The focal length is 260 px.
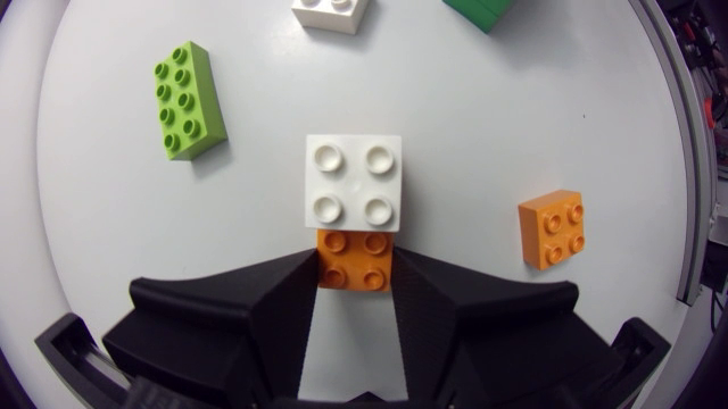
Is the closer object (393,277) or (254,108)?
(393,277)

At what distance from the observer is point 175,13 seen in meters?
0.13

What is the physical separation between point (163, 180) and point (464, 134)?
0.586 feet

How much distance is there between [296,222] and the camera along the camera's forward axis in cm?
12.5

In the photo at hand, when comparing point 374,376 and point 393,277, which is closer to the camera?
point 393,277

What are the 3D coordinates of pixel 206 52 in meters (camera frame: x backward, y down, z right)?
(-0.124, -0.080, -0.088)

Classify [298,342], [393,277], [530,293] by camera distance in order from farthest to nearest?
[393,277] → [298,342] → [530,293]

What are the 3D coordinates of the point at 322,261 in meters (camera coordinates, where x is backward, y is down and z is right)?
(-0.101, 0.031, -0.012)

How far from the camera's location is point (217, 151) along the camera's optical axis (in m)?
0.13

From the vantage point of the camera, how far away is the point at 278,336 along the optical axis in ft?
0.16

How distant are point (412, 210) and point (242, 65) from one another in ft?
0.39

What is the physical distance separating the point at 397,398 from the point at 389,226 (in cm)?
13.8

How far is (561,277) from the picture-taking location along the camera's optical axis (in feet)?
0.36

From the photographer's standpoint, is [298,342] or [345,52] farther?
[345,52]

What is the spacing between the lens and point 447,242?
0.12 m

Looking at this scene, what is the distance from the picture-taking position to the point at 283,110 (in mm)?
123

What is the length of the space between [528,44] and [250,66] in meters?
0.16

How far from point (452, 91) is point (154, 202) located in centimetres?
19.3

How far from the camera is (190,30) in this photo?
128mm

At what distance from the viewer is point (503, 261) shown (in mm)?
114

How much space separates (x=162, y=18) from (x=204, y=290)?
8.49 inches

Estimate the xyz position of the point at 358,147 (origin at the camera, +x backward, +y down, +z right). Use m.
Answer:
(-0.081, -0.012, 0.002)

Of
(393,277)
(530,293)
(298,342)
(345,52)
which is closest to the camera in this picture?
(530,293)
